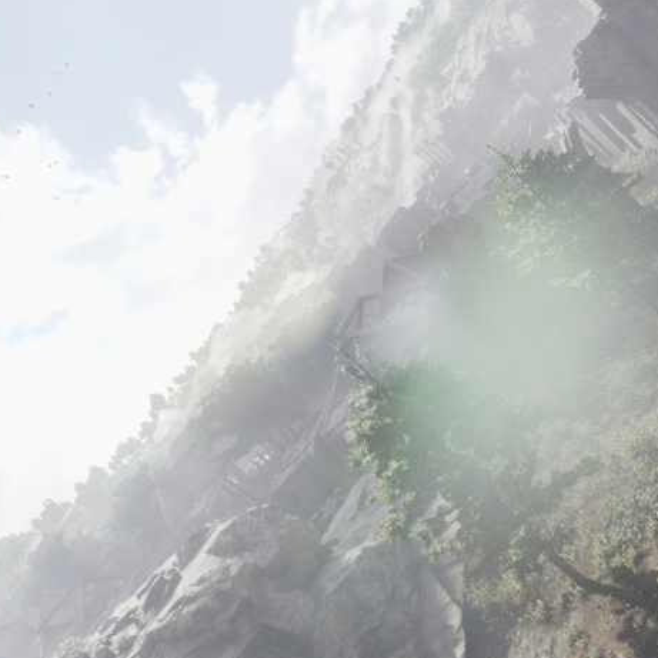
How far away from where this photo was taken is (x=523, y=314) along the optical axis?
25.5 metres

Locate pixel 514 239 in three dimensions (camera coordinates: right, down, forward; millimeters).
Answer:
(18103, -8806, 43297)

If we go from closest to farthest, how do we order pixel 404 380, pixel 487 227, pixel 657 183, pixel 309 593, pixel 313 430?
1. pixel 404 380
2. pixel 309 593
3. pixel 657 183
4. pixel 313 430
5. pixel 487 227

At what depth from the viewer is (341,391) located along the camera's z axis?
90.3 ft

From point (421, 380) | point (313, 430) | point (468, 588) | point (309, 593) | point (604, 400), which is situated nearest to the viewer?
point (421, 380)

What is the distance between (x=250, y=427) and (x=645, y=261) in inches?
1569

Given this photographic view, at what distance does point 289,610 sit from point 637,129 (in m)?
37.9

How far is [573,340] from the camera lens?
69.3 feet

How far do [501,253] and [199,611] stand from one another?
30561 millimetres

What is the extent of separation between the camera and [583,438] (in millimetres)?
15298

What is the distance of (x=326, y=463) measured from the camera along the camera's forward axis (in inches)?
1312

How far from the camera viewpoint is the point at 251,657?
1299 cm

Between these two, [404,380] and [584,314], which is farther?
[584,314]

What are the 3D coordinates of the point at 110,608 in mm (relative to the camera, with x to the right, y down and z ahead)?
(-15633, 20079, 34392)

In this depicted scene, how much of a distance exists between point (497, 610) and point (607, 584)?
10.8ft

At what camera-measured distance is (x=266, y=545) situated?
1543 cm

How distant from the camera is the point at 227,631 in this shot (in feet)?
42.9

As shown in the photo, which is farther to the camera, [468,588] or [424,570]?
[424,570]

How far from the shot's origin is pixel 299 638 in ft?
44.8

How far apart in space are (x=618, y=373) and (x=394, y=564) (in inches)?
402

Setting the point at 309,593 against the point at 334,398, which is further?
the point at 334,398

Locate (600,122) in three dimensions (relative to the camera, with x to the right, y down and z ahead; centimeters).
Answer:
(2389, -1824, 3848)

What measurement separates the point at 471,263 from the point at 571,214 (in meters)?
9.36
